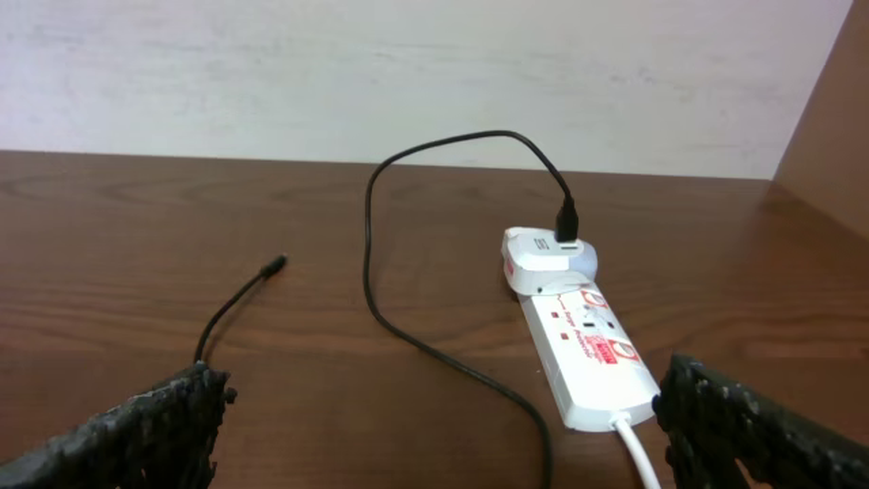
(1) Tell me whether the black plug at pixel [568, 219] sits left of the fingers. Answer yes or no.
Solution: no
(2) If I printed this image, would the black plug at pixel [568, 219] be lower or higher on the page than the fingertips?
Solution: In the image, the black plug at pixel [568, 219] appears higher than the fingertips.
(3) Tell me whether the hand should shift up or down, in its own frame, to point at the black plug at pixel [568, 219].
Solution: It's down in the gripper's frame.
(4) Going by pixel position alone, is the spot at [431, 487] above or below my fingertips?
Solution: In the picture, the spot at [431, 487] is below the fingertips.
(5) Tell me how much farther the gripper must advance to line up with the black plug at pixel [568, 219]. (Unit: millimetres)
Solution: That'd be 247 millimeters.
